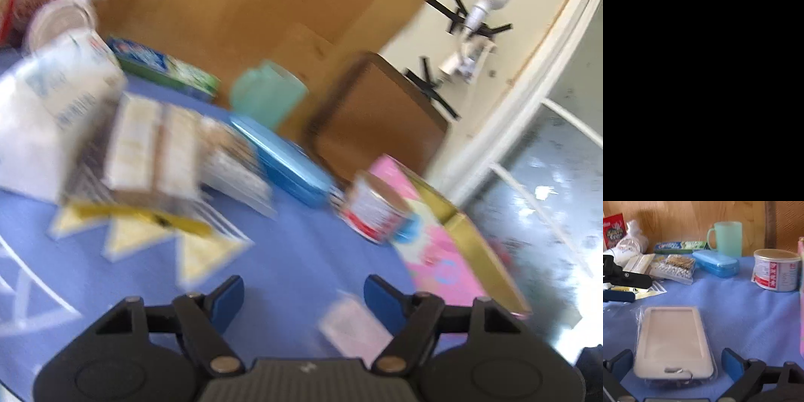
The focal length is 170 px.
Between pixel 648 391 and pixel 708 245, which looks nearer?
pixel 648 391

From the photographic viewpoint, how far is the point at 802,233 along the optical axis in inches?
16.00

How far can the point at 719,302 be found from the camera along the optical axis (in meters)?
0.245

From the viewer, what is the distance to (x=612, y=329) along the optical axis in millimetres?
204

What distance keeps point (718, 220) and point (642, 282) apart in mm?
445

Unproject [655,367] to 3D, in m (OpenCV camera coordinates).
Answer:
(-0.036, 0.050, 0.118)

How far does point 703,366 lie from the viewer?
0.127 metres

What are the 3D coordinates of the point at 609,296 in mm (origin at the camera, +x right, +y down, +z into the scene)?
(-136, -9, 220)

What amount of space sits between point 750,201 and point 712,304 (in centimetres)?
40.6

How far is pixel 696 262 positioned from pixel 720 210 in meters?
0.248

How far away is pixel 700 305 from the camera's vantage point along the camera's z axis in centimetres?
24.1

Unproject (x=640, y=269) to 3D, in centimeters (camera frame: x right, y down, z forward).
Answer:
(-11.8, -6.1, 30.3)

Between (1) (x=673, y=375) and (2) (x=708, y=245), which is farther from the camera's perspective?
(2) (x=708, y=245)

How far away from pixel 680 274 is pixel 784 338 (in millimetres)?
213

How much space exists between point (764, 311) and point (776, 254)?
0.357 feet

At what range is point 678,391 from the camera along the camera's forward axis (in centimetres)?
12.5

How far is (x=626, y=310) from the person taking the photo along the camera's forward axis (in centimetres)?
24.1

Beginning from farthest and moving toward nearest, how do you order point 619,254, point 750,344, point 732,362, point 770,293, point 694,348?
point 619,254 → point 770,293 → point 750,344 → point 694,348 → point 732,362

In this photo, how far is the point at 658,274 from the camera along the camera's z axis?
32.1 centimetres

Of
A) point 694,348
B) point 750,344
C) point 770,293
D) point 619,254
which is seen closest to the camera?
point 694,348

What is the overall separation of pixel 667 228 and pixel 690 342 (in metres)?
0.572

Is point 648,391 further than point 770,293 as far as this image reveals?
No

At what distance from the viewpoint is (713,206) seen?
1.641ft
